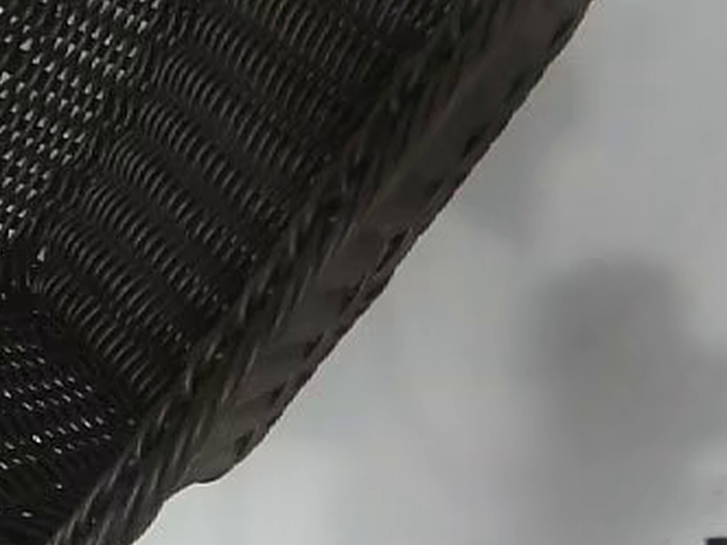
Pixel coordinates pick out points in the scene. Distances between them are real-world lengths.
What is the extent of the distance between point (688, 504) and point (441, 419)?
78mm

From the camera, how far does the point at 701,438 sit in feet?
1.050

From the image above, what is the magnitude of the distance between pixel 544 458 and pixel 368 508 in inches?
2.30

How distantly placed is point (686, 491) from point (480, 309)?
0.274 feet

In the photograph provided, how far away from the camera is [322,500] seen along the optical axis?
360mm

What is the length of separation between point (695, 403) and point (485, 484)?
0.066 metres

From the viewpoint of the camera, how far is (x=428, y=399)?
14.00 inches

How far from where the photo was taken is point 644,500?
32.1 centimetres

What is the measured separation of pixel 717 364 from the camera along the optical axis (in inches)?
12.75

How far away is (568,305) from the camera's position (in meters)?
0.346

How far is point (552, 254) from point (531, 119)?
4.6 centimetres

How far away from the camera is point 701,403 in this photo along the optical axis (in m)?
0.323

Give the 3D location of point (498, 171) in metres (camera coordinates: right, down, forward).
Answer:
(0.043, -0.032, 0.367)

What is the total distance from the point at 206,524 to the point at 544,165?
0.534ft

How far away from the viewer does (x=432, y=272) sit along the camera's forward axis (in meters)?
0.367

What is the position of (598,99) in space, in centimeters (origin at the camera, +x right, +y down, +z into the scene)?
(7.4, -5.4, 35.9)

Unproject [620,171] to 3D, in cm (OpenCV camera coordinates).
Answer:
(7.9, -3.1, 35.0)

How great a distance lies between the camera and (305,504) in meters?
0.362
